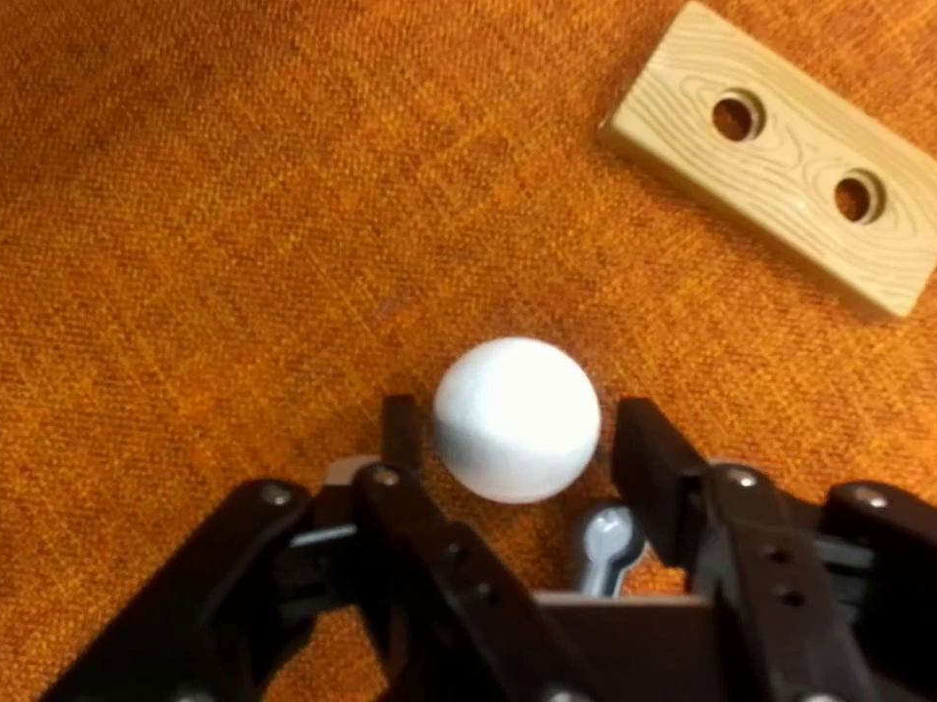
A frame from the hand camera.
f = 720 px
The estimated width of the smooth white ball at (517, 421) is 37 mm.
